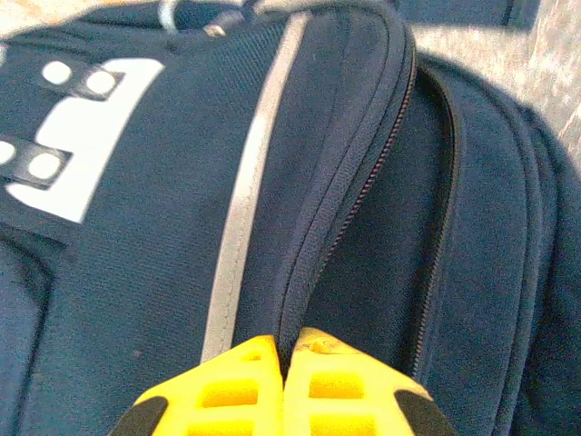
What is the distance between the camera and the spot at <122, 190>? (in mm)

167 mm.

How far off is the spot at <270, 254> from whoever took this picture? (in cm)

12.5 cm.

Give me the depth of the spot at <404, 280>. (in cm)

12.7 cm.

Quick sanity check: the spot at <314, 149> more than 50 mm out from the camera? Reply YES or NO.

YES.

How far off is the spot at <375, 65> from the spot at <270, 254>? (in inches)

2.7 in.

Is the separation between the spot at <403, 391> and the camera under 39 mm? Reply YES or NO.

NO.

